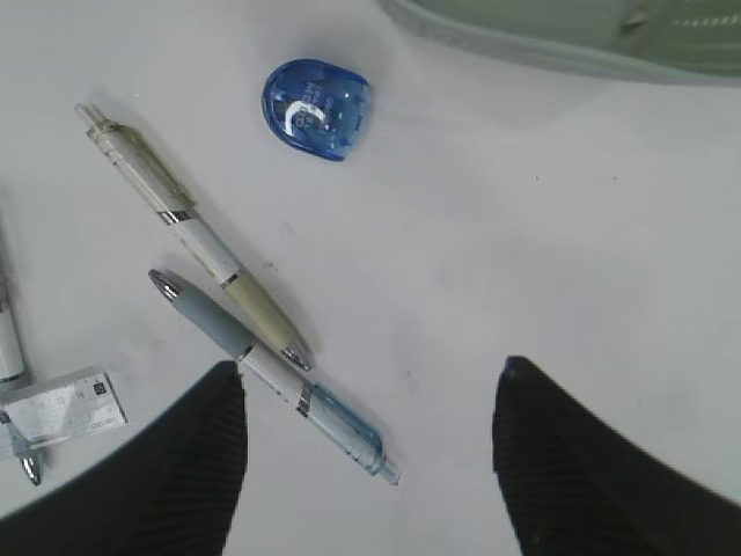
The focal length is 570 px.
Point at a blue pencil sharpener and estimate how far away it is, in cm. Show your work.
Position in the image: (315, 101)
Opposite edges: (264, 88), (360, 123)
Apparent size = sqrt((360 - 264)^2 + (123 - 88)^2) = 102 px
Actual size ≈ 4.1 cm
Distance = focal length * actual size / apparent size = 570 * 4.1 / 102 = 22.9 cm
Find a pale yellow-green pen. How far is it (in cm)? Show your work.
Position in the image: (119, 141)
Opposite edges: (88, 104), (311, 365)
Apparent size = sqrt((311 - 88)^2 + (365 - 104)^2) = 343 px
Actual size ≈ 14.9 cm
Distance = focal length * actual size / apparent size = 570 * 14.9 / 343 = 24.8 cm
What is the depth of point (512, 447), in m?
0.105
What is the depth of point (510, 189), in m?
0.253
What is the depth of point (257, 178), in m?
0.251
